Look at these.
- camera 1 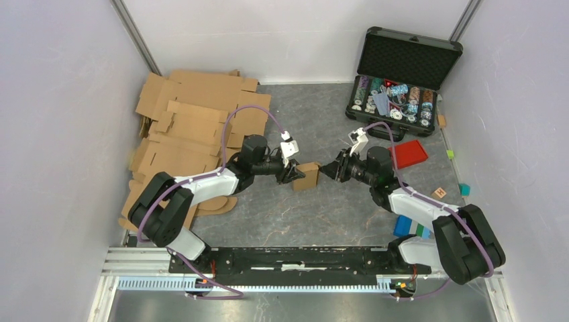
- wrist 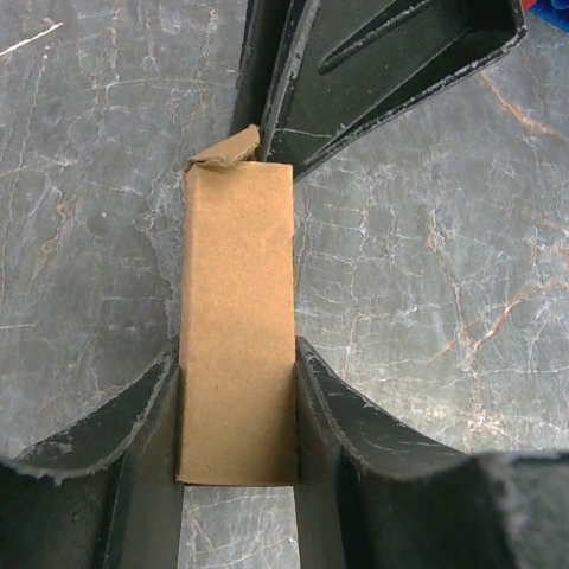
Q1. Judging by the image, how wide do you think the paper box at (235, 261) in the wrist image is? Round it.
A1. about 3 cm

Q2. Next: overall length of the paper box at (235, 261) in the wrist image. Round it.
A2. about 9 cm

